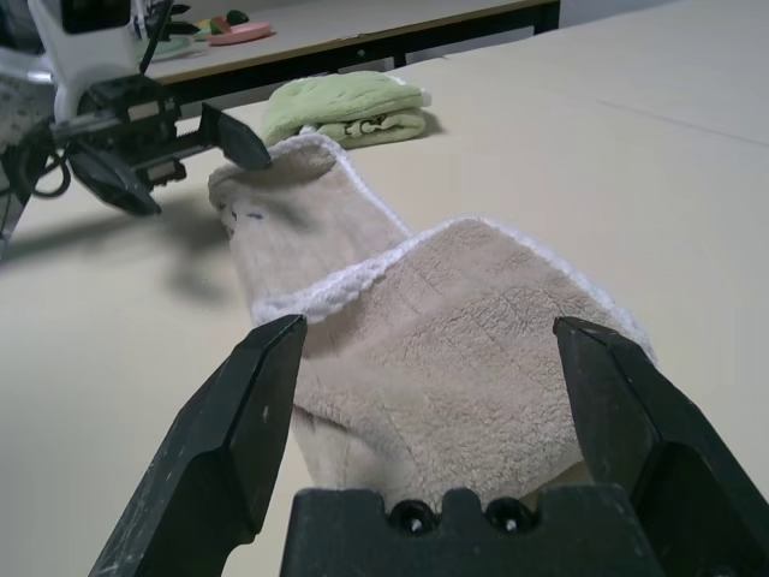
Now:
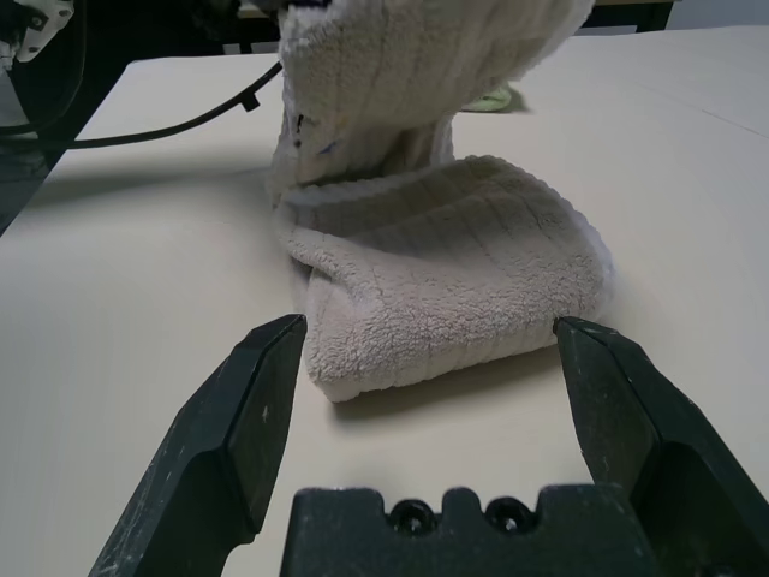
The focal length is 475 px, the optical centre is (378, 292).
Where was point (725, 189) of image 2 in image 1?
[631, 176]
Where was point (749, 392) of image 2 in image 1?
[676, 373]
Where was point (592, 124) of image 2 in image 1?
[504, 134]
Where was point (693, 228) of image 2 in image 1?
[608, 221]
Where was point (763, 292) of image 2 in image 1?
[677, 271]
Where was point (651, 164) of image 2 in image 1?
[563, 164]
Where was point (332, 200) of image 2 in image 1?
moved
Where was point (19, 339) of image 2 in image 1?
out of view
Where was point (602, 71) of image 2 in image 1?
[506, 79]
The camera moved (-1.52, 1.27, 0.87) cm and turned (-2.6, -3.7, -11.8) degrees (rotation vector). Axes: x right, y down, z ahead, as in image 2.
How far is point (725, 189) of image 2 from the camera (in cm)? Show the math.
Match in image 1: (631, 176)
Lens distortion: small
Corrected for the turn = (631, 176) rotated by (2.6, 3.7, 11.8) degrees = (696, 208)
Parallax in x = 696 - 725 = -29 px
Pixels from centre = 696 - 378 = 318 px
Depth = (focal length * move right - pixels from centre * move ahead) / parallax = (475 * (-1.52) - 318 * 0.87) / (-29) = (-722 - 276.66) / (-29) = -998.66 / (-29) = 34.4 cm
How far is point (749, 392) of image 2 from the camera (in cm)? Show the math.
Match in image 1: (676, 373)
Lens distortion: small
Corrected for the turn = (676, 373) rotated by (2.6, 3.7, 11.8) degrees = (695, 418)
Parallax in x = 695 - 749 = -54 px
Pixels from centre = 695 - 378 = 317 px
Depth = (focal length * move right - pixels from centre * move ahead) / parallax = (475 * (-1.52) - 317 * 0.87) / (-54) = (-722 - 275.79) / (-54) = -997.79 / (-54) = 18.5 cm
